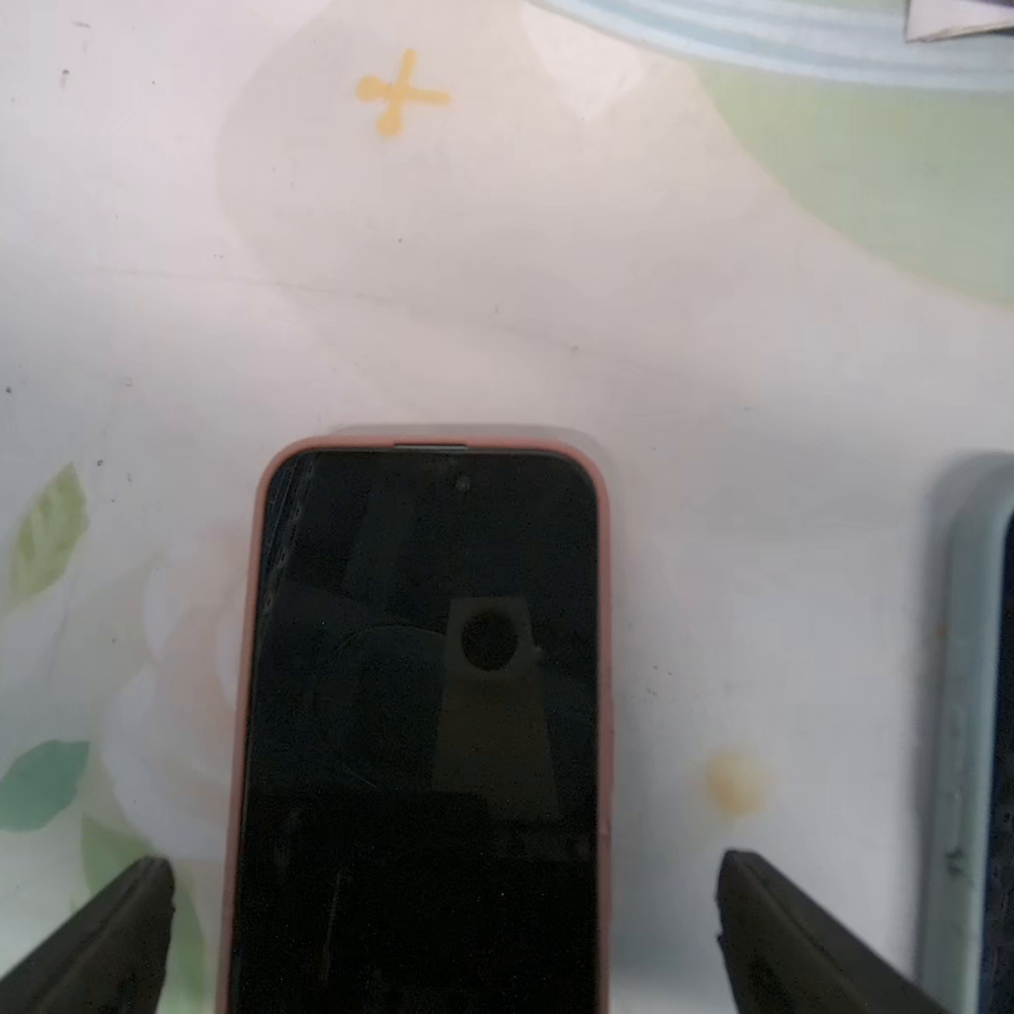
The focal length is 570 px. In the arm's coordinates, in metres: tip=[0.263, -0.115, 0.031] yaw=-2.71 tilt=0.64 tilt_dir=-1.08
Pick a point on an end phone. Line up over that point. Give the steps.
End phone: at (424, 703)
Spot straight below the gripper: (447, 831)
Gap right in the image ≈ -0.005 m
Gap up in the image ≈ 0.023 m
Image right, in the arm's axes = (cos(yaw), sin(yaw)) = (cos(-2.71), sin(-2.71)) = (-0.908, -0.418)
Image up, in the arm's axes = (-sin(yaw), cos(yaw)) = (0.418, -0.908)
Move = gap right × image right + gap up × image up = -0.005 × (-0.908, -0.418) + 0.023 × (0.418, -0.908) = (0.014, -0.019) m
Goal = tip + move = (0.263, -0.115) + (0.014, -0.019) = (0.277, -0.134) m
Distance to move = √(0.014² + (-0.019)²) = 0.024 m
Already lined up (within 0.02 m)? 0.024 ≥ 0.02, so no
